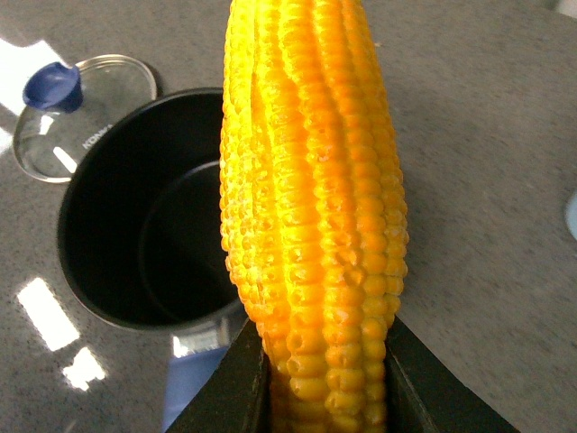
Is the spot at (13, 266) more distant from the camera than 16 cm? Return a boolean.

true

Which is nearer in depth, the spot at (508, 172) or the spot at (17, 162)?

the spot at (508, 172)

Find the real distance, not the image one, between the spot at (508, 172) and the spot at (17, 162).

46.6 cm

